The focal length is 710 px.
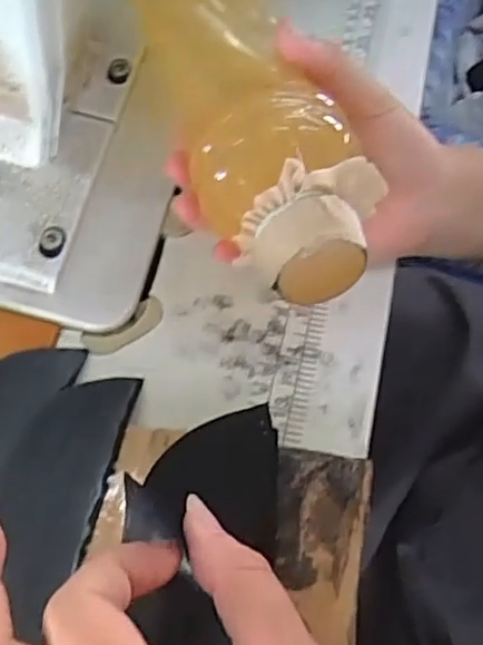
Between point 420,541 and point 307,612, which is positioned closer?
point 307,612

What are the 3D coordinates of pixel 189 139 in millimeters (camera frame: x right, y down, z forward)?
(-23, -80, 308)

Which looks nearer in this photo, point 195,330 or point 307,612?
point 307,612

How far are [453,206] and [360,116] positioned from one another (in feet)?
0.219

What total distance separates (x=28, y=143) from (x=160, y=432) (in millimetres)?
157

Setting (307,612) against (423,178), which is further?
(423,178)

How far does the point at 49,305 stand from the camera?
13.05 inches

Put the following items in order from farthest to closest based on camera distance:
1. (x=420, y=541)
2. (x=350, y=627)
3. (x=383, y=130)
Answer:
(x=420, y=541)
(x=383, y=130)
(x=350, y=627)

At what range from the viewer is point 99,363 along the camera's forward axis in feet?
1.075

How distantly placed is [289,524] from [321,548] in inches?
0.61

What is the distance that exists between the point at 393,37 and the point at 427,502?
0.893ft

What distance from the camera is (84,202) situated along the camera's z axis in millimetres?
346

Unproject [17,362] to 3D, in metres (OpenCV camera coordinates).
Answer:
(-0.104, 0.019, 0.321)

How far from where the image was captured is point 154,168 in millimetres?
370

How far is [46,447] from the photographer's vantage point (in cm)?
30.0

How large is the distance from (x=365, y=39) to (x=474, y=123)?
0.762ft

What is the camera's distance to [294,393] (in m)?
0.323

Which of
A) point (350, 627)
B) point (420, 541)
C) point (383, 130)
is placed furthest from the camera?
point (420, 541)

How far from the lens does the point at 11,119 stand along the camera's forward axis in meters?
0.332

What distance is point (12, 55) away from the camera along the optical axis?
298 mm

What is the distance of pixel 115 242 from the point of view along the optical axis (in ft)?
1.165

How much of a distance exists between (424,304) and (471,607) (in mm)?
203

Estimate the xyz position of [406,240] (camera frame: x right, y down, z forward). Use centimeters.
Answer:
(7.6, -3.8, 33.1)
